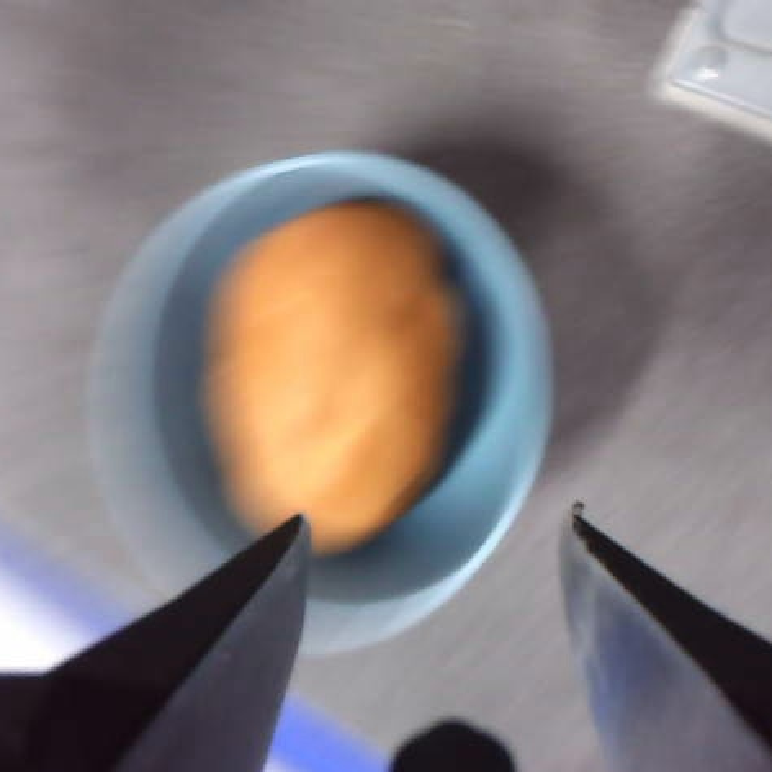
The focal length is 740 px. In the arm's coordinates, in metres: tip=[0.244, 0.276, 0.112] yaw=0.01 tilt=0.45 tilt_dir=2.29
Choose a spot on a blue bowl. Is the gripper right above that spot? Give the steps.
Blue bowl: pixel (156, 465)
Where the gripper would land: (510, 483)
Offset right in the image ≈ -0.102 m
Offset up in the image ≈ 0.000 m
Image right, in the arm's axes = (cos(yaw), sin(yaw)) = (cos(0.01), sin(0.01)) = (1.000, 0.010)
Image up, in the arm's axes = (-sin(yaw), cos(yaw)) = (-0.010, 1.000)
Move = offset right · image right + offset up · image up = -0.102 · (1.000, 0.010) + 0.000 · (-0.010, 1.000) = (-0.102, -0.001) m
Goal = tip + move = (0.244, 0.276) + (-0.102, -0.001) = (0.142, 0.275) m
Length of the move = √((-0.102)² + (-0.001)²) = 0.102 m
Lined up (within 0.02 m)? 0.102 ≥ 0.02, so no
